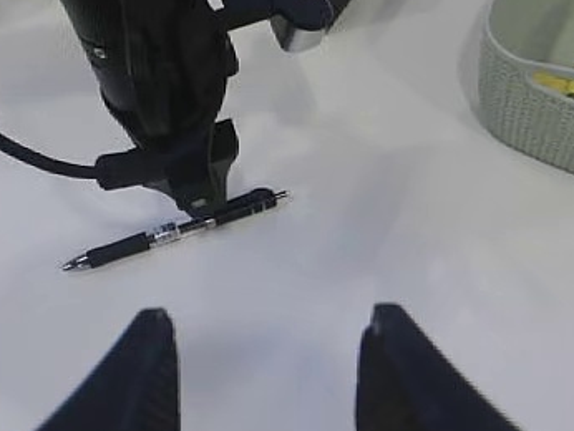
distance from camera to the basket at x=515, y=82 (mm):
487
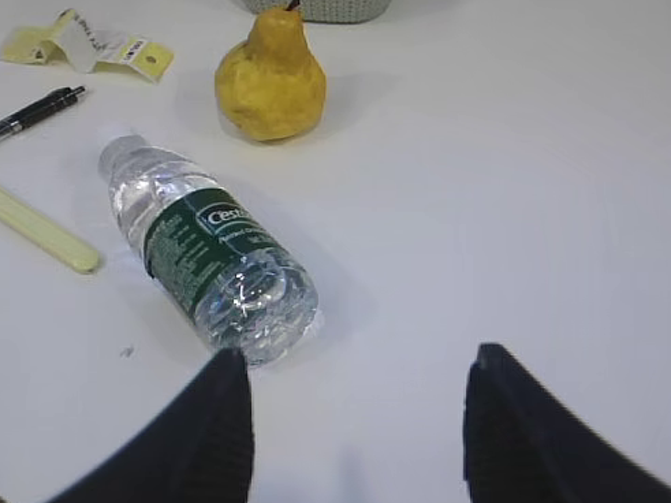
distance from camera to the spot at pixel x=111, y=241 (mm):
412
